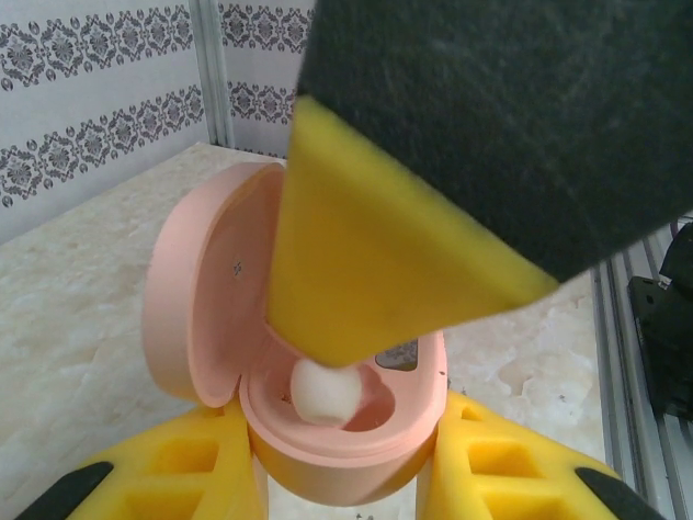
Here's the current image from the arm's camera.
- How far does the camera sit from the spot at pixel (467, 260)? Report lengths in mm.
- 44 mm.
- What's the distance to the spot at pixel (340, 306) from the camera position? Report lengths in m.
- 0.056 m.
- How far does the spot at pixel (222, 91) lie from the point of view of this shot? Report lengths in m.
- 0.847 m.
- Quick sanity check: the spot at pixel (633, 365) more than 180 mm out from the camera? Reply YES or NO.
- YES.
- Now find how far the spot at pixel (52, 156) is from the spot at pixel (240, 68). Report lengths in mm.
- 377 mm.
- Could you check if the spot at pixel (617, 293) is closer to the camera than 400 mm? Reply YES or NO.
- NO.
